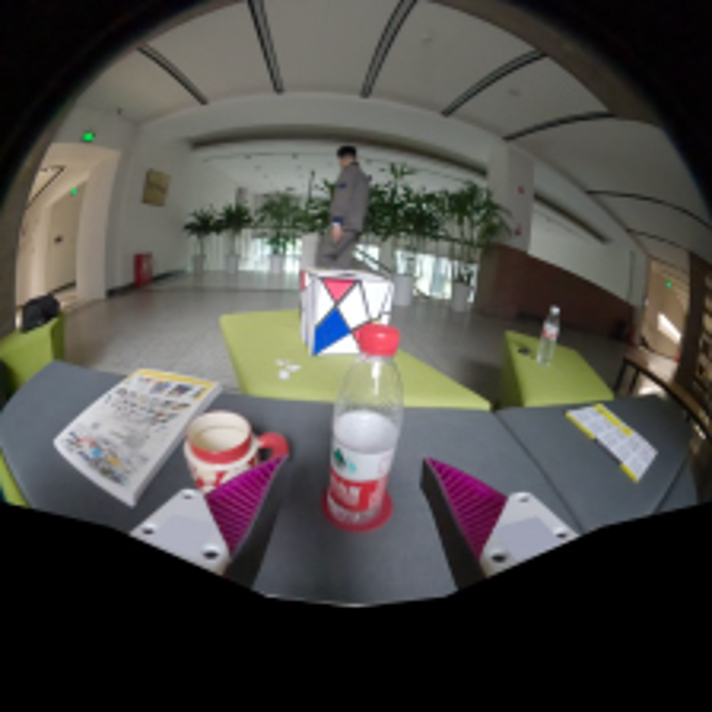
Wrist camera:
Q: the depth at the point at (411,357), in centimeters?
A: about 81.1 centimeters
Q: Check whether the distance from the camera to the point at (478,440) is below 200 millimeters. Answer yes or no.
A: no
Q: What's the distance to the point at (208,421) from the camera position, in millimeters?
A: about 293 millimeters
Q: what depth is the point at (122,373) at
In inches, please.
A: about 46.9 inches
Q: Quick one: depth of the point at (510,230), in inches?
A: about 122.1 inches
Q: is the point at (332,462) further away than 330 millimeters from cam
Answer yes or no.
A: no
